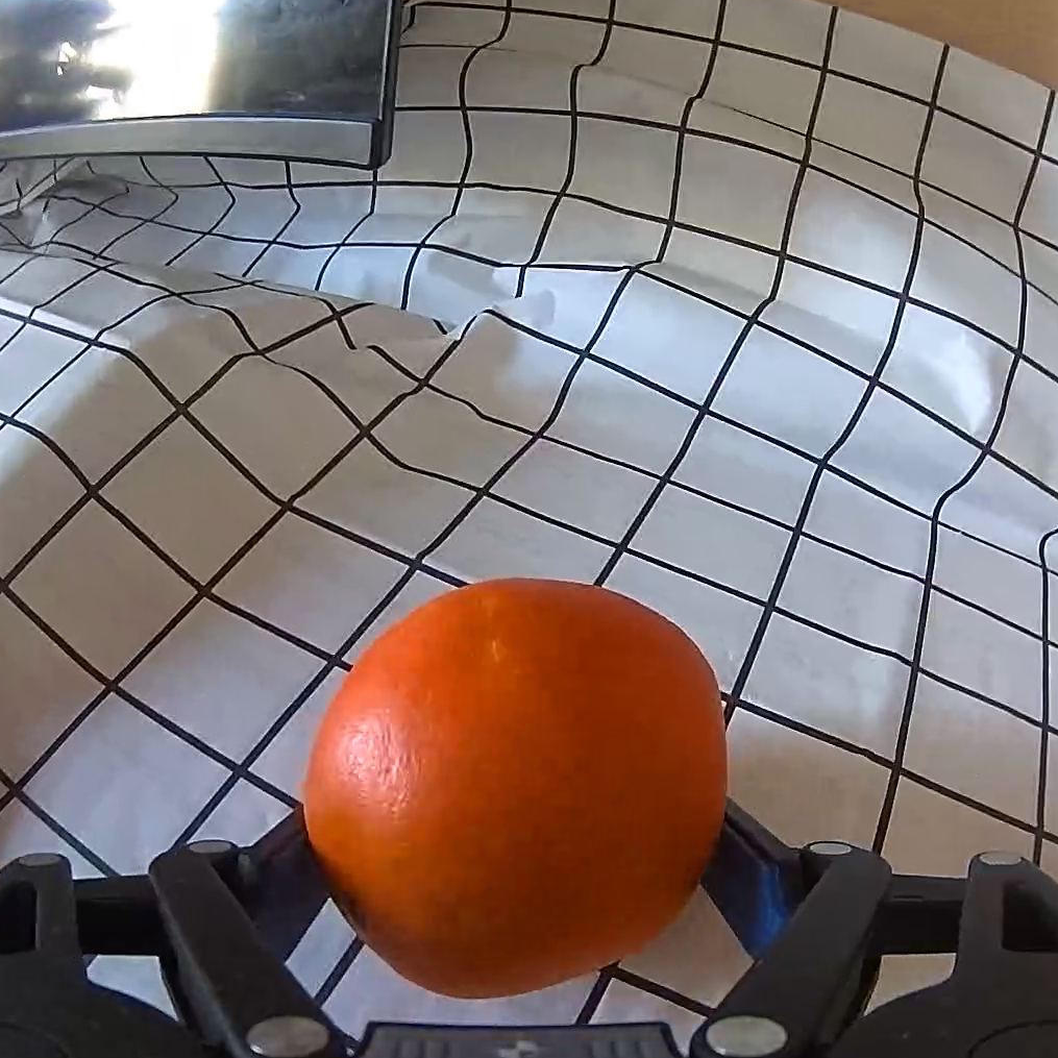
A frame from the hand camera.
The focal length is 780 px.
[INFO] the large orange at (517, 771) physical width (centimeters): 6.2
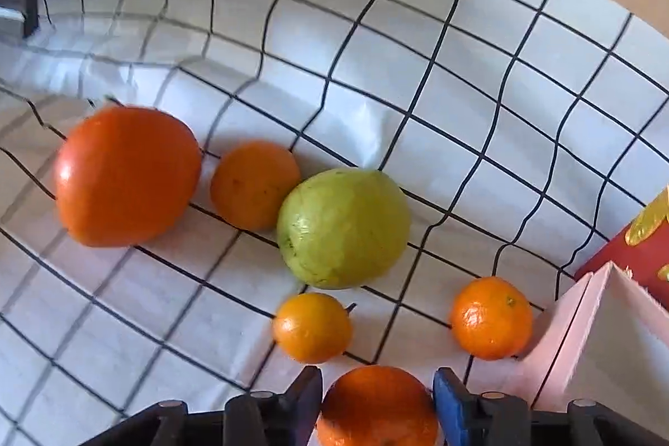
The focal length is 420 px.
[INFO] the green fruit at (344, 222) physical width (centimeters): 6.2
